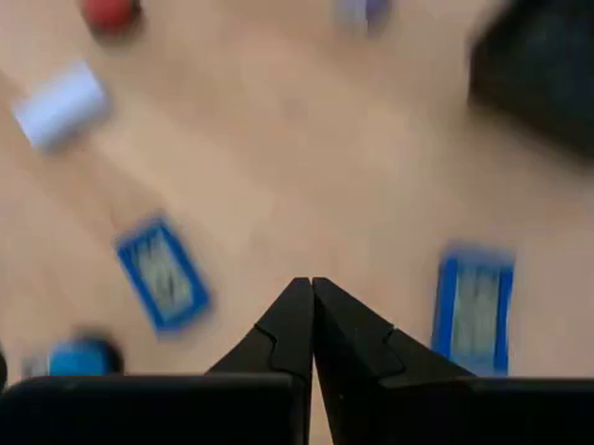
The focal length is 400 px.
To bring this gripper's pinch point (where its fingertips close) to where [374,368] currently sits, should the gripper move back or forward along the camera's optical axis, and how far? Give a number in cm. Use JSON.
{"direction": "back", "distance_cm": 4.8}

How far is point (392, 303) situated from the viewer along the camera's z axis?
22.9 cm

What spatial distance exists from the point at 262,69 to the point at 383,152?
0.101 metres

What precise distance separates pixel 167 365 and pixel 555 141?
25.9 centimetres

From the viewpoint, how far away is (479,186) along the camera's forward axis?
0.795ft

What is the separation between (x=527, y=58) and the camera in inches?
9.72

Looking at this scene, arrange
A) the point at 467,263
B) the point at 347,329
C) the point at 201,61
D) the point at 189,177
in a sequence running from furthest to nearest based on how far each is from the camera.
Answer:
the point at 201,61
the point at 189,177
the point at 467,263
the point at 347,329

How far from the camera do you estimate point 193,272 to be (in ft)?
0.760

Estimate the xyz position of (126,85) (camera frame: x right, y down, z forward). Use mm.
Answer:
(-123, -99, 282)

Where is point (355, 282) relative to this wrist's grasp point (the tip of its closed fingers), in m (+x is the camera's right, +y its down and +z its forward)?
(0.030, 0.016, 0.124)

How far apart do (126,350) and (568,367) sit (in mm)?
242

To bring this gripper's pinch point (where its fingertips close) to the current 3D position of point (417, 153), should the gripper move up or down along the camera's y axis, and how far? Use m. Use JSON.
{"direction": "up", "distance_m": 0.061}

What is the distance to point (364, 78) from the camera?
0.875 feet

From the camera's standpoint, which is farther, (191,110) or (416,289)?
(191,110)

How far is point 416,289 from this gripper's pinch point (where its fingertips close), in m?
0.138

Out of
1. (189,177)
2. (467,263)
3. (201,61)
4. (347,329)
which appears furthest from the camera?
(201,61)

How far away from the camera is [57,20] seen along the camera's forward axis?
303 millimetres

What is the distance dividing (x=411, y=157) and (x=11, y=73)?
30.2 cm

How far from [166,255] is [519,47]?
0.796ft

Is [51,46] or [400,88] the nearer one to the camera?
[400,88]

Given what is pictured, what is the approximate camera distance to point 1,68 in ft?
0.970

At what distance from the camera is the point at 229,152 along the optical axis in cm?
26.2

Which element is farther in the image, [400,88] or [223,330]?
[400,88]

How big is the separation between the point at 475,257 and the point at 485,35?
4.91 inches

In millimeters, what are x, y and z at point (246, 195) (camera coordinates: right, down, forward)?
(-32, -17, 253)

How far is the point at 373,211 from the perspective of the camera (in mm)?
244

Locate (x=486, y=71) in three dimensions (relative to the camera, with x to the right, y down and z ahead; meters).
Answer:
(0.107, -0.086, 0.234)
